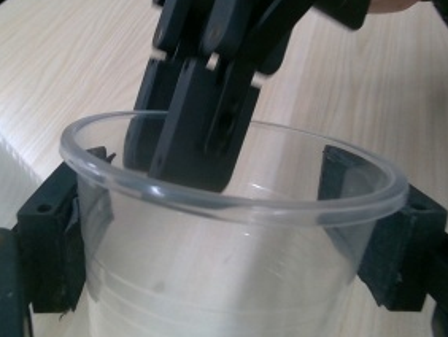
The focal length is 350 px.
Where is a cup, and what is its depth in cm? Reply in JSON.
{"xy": [229, 263], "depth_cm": 5.8}
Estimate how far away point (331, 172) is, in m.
0.100
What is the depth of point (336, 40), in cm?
28.8
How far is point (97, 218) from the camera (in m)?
0.068
